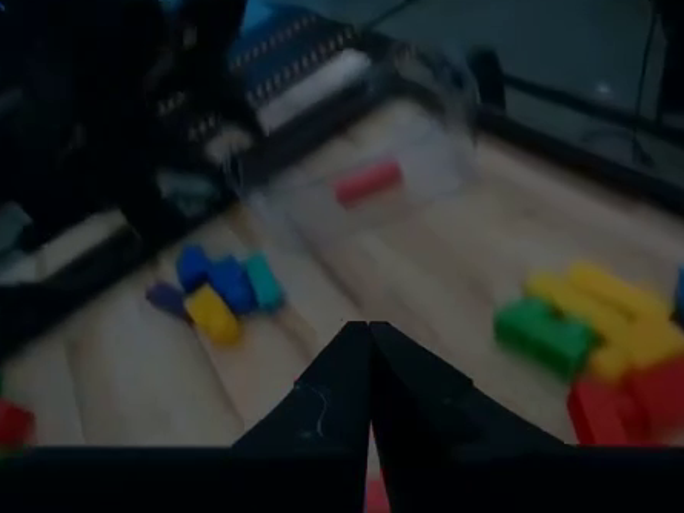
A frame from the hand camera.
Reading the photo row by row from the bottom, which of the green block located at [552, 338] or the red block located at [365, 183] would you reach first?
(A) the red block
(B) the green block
(B) the green block
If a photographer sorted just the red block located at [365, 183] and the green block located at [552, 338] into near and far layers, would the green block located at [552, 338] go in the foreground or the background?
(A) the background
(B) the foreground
(B) the foreground
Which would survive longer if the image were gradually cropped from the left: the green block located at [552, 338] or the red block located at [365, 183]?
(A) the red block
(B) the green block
(B) the green block
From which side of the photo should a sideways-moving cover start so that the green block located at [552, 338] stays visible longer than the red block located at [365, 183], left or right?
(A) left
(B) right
(A) left
